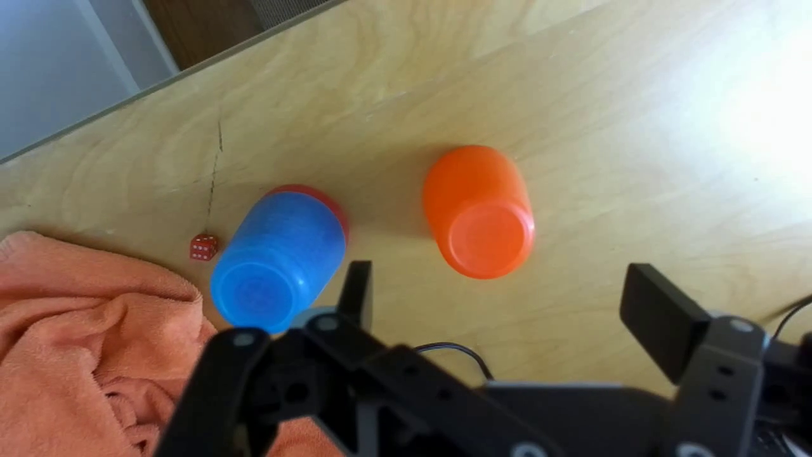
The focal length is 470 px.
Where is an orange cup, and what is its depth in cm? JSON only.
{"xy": [474, 191], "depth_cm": 26.1}
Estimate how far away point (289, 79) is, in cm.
32.2
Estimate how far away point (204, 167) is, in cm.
34.7
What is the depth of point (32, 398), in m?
0.322
